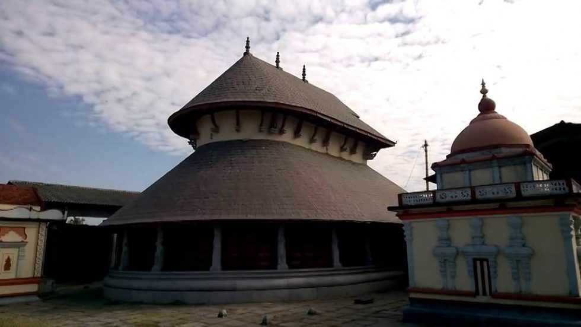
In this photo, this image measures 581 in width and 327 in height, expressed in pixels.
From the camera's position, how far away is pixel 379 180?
2788cm

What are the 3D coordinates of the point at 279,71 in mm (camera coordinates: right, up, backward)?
(-770, 6449, -28141)

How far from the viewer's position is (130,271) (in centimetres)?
1872

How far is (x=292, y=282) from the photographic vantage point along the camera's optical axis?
56.1 feet

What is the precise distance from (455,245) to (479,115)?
6.49 meters

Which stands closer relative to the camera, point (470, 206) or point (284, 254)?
point (470, 206)

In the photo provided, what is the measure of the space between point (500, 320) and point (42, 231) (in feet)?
63.4

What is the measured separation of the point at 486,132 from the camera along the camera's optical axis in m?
15.0

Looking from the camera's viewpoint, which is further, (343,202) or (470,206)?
(343,202)

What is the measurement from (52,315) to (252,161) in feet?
34.8

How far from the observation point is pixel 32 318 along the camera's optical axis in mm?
13367

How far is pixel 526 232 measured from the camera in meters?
11.5

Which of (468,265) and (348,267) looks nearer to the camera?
(468,265)

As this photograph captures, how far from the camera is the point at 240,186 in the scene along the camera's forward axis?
18.5m

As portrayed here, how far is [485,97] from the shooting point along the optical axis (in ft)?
55.0

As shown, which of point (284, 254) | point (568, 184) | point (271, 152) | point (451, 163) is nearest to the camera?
point (568, 184)

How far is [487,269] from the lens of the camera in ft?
39.3

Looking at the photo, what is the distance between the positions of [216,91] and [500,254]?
1670cm

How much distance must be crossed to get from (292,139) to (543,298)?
15.0 m

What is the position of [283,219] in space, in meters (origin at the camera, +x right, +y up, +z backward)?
(-0.31, -2.35, -16.70)

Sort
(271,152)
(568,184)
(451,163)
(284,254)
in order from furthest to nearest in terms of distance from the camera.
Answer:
(271,152), (284,254), (451,163), (568,184)

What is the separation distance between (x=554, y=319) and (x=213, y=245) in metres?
12.4

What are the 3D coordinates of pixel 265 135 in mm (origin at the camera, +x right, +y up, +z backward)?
(-1376, 1591, -22422)
